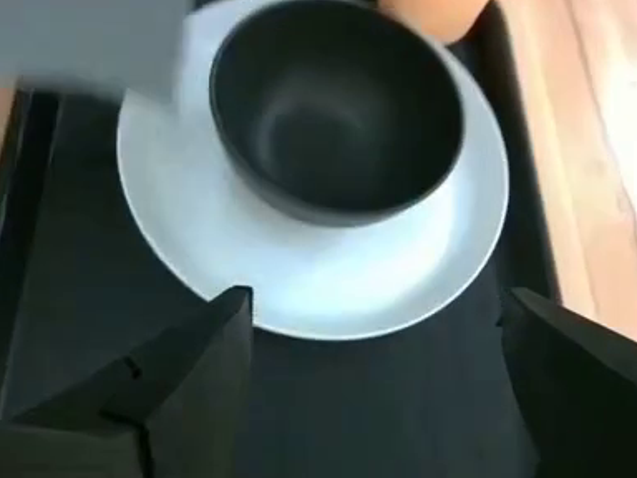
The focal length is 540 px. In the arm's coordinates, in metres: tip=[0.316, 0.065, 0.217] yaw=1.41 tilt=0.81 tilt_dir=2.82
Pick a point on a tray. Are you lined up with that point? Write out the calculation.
Tray: at (384, 440)
Going straight down, the gripper lands at: (293, 423)
Offset right in the image: about 0.056 m
Offset up in the image: about -0.008 m
Image right, in the arm's axes = (cos(yaw), sin(yaw)) = (cos(1.41), sin(1.41)) = (0.160, 0.987)
Image up, in the arm's axes = (-sin(yaw), cos(yaw)) = (-0.987, 0.160)
Move = offset right * image right + offset up * image up = 0.056 * (0.160, 0.987) + (-0.008) * (-0.987, 0.160) = (0.017, 0.054) m
Goal = tip + move = (0.316, 0.065) + (0.017, 0.054) = (0.333, 0.119) m
Length of the move = sqrt(0.017^2 + 0.054^2) = 0.057 m
Lined up (within 0.02 m)? 0.057 >= 0.02, so no
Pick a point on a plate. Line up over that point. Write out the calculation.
Plate: at (347, 282)
Going straight down, the gripper lands at: (293, 423)
Offset right in the image: about 0.032 m
Offset up in the image: about 0.086 m
Image right, in the arm's axes = (cos(yaw), sin(yaw)) = (cos(1.41), sin(1.41)) = (0.160, 0.987)
Image up, in the arm's axes = (-sin(yaw), cos(yaw)) = (-0.987, 0.160)
Move = offset right * image right + offset up * image up = 0.032 * (0.160, 0.987) + 0.086 * (-0.987, 0.160) = (-0.080, 0.045) m
Goal = tip + move = (0.316, 0.065) + (-0.080, 0.045) = (0.236, 0.110) m
Length of the move = sqrt((-0.080)^2 + 0.045^2) = 0.092 m
Lined up before moving (within 0.02 m)? 0.092 >= 0.02, so no
